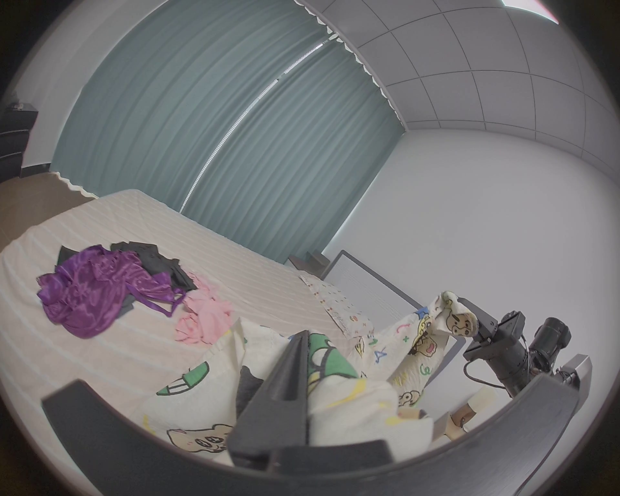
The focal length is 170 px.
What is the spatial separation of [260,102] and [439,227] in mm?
1925

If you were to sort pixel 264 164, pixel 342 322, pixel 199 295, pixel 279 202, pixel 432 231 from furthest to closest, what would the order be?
pixel 279 202 → pixel 264 164 → pixel 432 231 → pixel 342 322 → pixel 199 295

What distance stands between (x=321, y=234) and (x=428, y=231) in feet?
3.97

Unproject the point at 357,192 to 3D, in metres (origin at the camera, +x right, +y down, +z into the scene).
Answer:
(0.624, -0.711, 2.045)

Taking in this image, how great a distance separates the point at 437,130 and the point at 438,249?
5.627ft

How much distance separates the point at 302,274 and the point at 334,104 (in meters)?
1.84

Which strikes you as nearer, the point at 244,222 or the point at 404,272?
the point at 404,272

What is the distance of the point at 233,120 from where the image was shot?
45.22 inches

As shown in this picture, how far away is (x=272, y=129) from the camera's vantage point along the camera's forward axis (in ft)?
4.36

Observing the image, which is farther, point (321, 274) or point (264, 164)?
point (321, 274)

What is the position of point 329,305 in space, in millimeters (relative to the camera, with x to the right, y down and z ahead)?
(155, 439, 1221)

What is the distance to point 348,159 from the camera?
179.5 cm

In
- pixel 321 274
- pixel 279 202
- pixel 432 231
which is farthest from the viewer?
pixel 321 274

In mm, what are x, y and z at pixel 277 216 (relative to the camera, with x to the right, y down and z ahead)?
(-325, -327, 1730)

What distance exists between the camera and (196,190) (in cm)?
126.0

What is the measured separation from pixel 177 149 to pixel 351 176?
1.84 metres

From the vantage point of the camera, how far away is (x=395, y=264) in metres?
1.40

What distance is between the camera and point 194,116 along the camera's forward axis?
0.99 m

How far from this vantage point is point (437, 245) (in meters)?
1.18

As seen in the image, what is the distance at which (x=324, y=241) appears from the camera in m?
2.15

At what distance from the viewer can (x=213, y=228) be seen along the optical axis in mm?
1466

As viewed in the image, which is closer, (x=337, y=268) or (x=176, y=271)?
(x=176, y=271)

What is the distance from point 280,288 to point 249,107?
1542 mm
